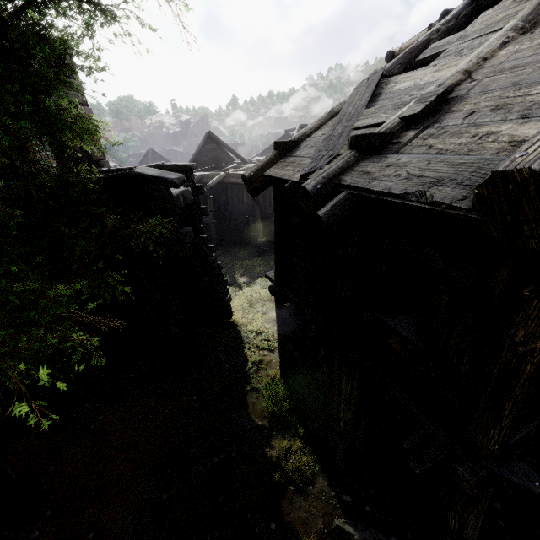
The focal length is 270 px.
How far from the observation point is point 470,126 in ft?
8.81

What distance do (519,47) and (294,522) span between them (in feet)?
28.1

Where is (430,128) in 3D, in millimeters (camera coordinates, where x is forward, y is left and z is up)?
(3086, -1837, 1615)

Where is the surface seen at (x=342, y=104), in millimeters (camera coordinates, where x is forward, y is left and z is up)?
(5656, -1511, 3473)

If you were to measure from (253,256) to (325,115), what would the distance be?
1508 centimetres

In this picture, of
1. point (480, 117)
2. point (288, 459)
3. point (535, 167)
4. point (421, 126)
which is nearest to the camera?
point (535, 167)

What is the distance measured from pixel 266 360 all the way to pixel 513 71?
9.50 metres

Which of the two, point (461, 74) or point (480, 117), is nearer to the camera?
point (480, 117)

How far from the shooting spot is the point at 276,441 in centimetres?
713

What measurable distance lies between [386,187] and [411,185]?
0.75 ft

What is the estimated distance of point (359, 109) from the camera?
471 cm

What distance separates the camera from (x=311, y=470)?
20.7 ft

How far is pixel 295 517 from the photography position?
221 inches

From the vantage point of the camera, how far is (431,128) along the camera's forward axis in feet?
10.1

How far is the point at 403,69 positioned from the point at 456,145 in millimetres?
4494

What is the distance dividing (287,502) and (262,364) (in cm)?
441

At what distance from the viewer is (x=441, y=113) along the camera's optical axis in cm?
317

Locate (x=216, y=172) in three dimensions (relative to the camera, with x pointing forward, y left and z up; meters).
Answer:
(22.28, 4.42, 8.04)

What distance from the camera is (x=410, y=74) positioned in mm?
4812

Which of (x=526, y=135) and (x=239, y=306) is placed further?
(x=239, y=306)

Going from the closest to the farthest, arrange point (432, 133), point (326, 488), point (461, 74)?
point (432, 133) < point (461, 74) < point (326, 488)

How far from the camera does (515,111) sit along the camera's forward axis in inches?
96.6
